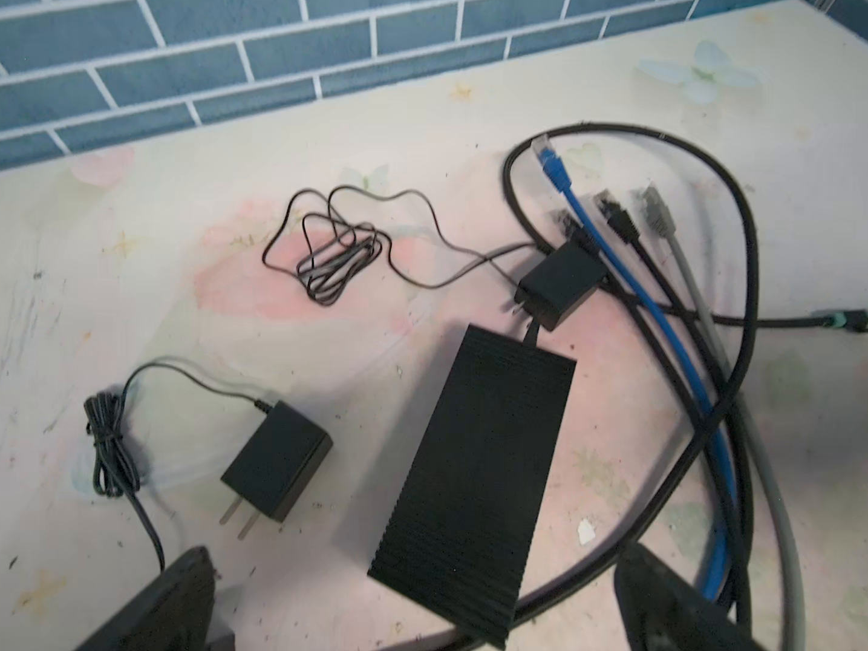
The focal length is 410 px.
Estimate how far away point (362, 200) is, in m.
0.34
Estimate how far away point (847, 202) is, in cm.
33.9
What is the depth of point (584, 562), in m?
0.22
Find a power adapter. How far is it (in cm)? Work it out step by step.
Location: (275, 465)
Opposite edges: (239, 453), (297, 496)
Size in pixels = sqrt((297 - 239)^2 + (496 - 453)^2) = 72 px
Real size: about 3.8 cm
Depth = focal length * real size / size in pixels = 410 * 3.8 / 72 = 21.6 cm
